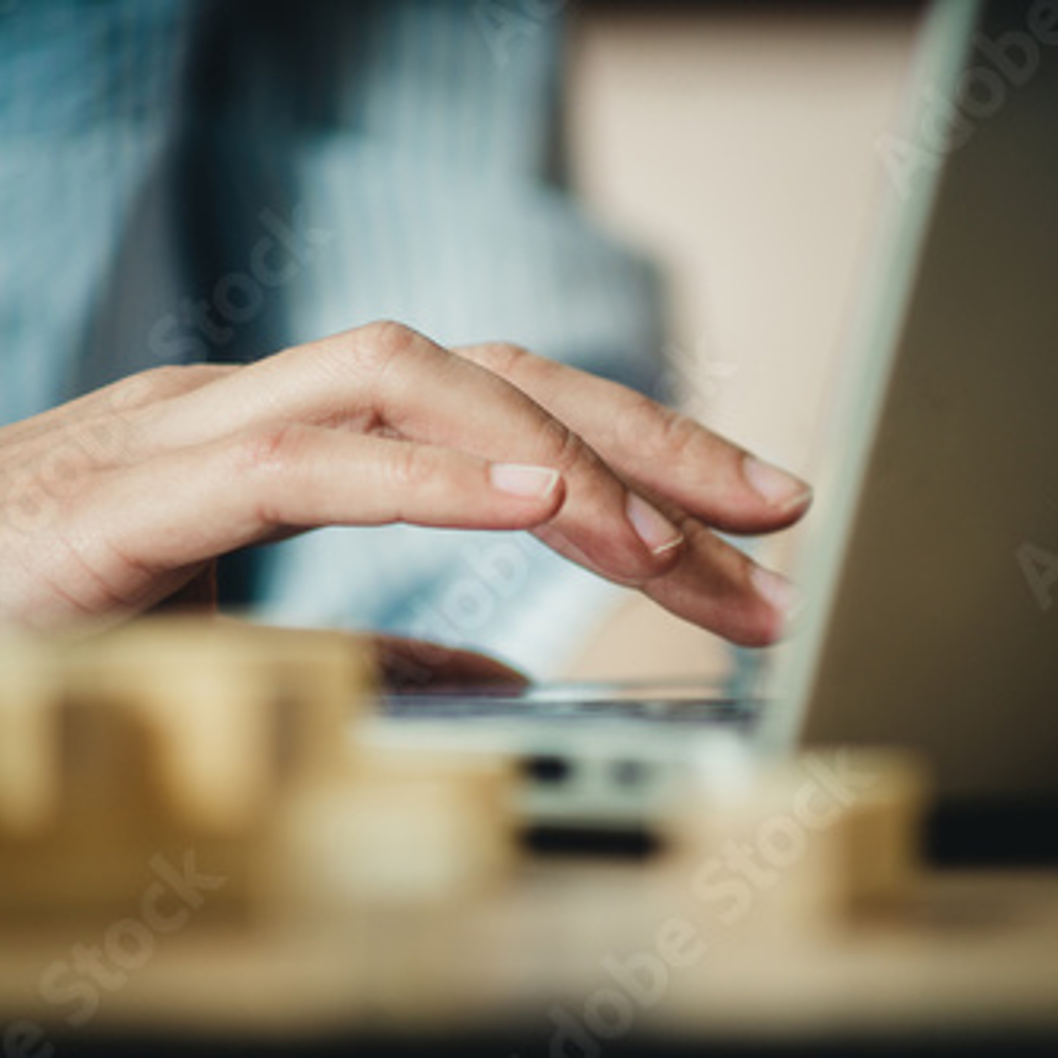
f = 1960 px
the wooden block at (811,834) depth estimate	30.0 centimetres
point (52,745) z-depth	30.7 centimetres
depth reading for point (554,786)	34.7 centimetres
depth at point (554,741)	35.1 centimetres
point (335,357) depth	37.7 centimetres
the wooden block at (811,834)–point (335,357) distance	13.8 centimetres
